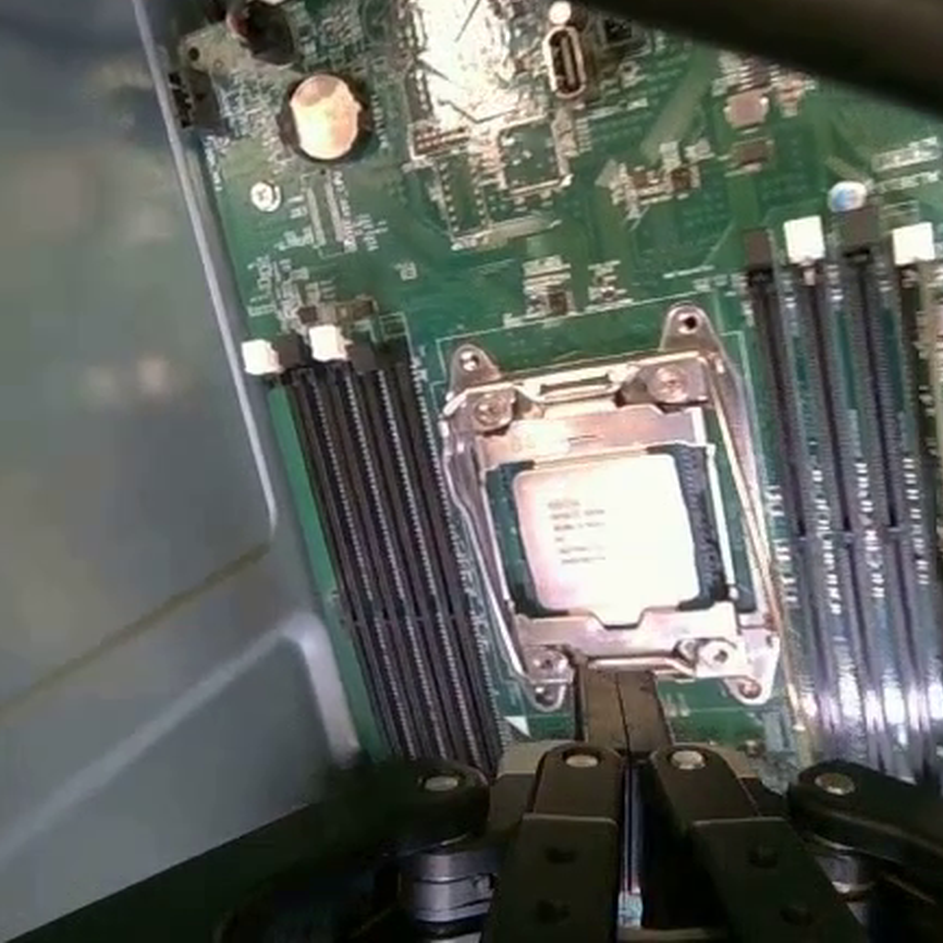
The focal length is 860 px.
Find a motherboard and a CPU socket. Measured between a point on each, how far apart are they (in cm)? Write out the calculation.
Motherboard: pixel (687, 360), depth ~ 19.9 cm
CPU socket: pixel (604, 486), depth ~ 21.0 cm
Gap across the image ~ 3.5 cm
Depth gap = 21.0 - 19.9 = 1.1 cm
Distance = sqrt(gap across the image**2 + depth gap**2) = sqrt(3.5**2 + 1.1**2) = 3.7 cm
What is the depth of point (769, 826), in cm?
8.8
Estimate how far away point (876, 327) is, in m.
0.185
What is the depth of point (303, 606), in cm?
24.9
